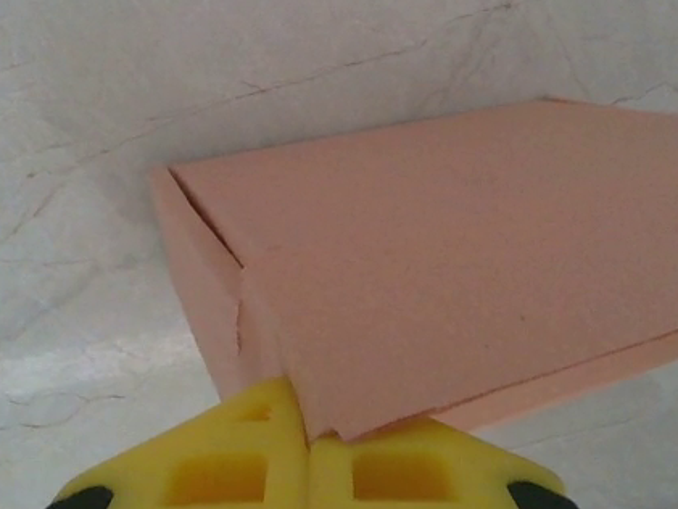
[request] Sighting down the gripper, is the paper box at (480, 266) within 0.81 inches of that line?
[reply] No.
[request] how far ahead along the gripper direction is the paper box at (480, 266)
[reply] About 0.6 inches.
